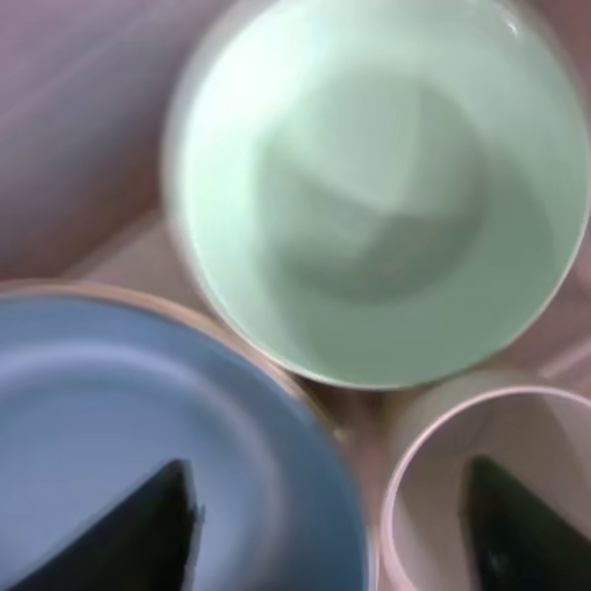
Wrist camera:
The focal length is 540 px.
- Would rotating the camera to the right push the cup further from the centre of view?
= no
- Reading the camera's view from left to right, is the gripper reached after the cup?
= no
